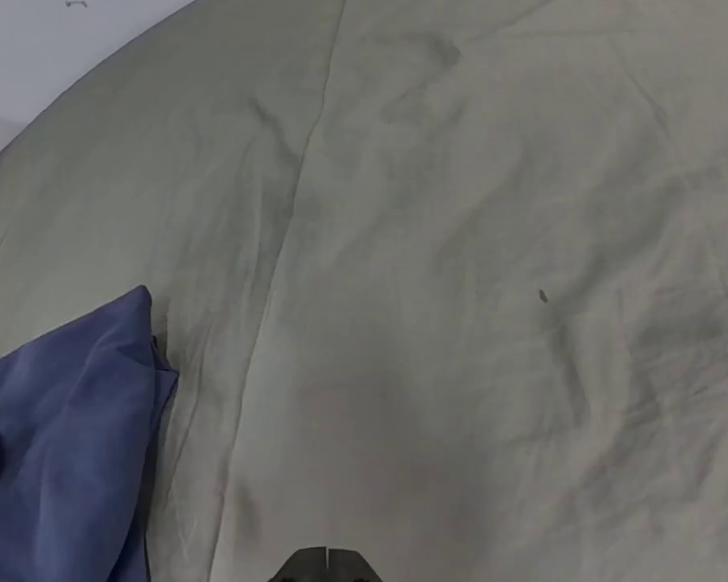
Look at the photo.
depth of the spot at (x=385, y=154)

27.1 cm

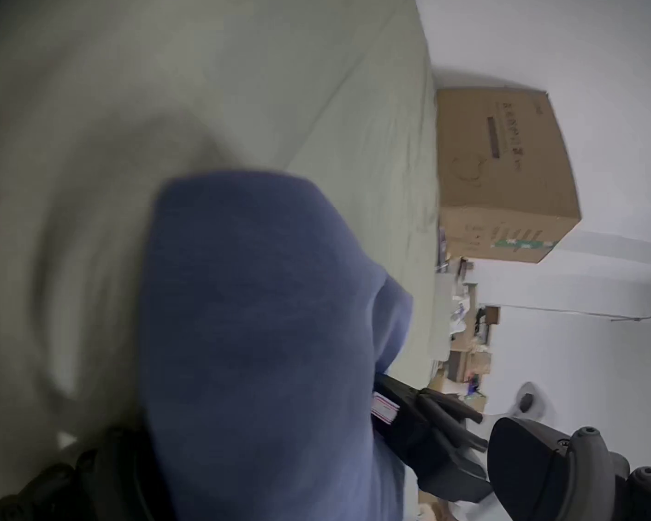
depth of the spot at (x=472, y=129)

77.7 cm

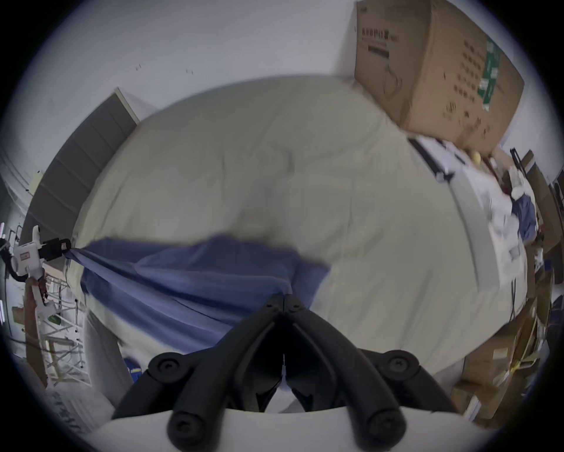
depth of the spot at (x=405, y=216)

24.6 cm

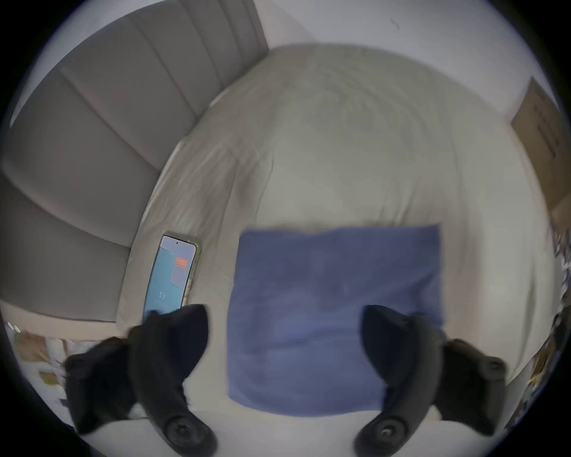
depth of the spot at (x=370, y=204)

18.3 cm

